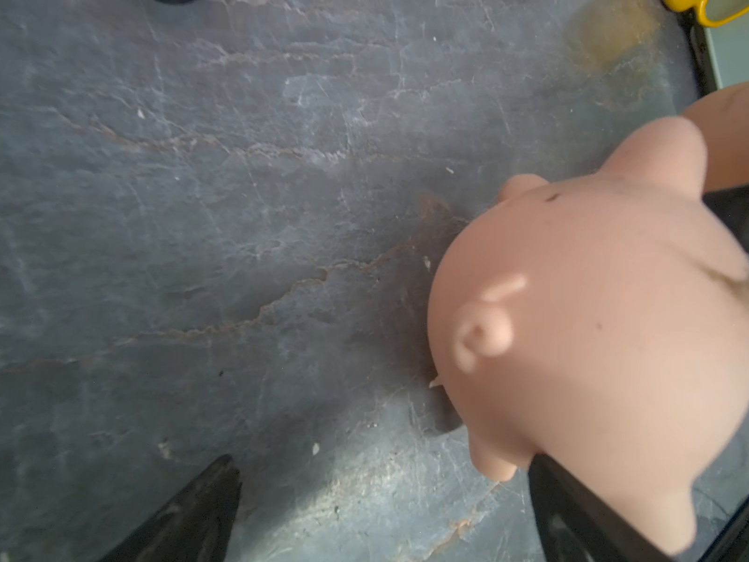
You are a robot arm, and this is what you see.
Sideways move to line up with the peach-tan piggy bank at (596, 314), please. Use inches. right by 2.1
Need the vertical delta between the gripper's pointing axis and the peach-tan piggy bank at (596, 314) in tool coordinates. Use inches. up by 1.8
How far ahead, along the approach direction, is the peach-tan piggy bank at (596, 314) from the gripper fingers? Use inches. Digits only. 0.2
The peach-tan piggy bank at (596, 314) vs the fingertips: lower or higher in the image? higher
